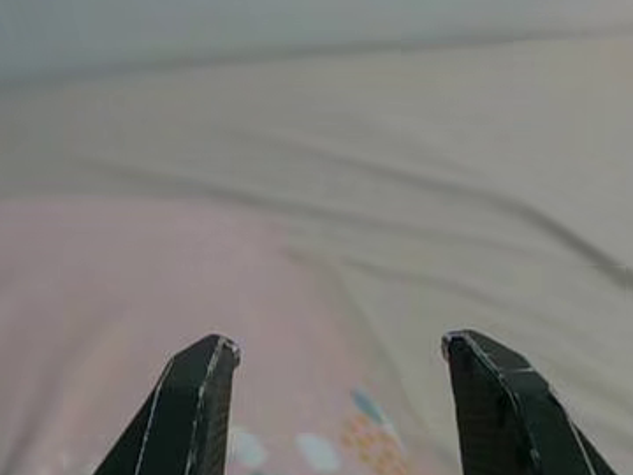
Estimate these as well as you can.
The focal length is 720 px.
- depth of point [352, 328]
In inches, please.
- Point [352, 328] sits about 23.2 in away.
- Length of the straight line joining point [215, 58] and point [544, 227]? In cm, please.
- ~47.4 cm
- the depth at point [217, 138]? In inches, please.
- Point [217, 138] sits about 31.4 in away.
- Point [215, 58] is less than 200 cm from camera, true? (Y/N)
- Y.
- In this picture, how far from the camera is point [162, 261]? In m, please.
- Maybe 0.439 m.
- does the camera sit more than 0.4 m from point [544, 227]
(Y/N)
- Y.
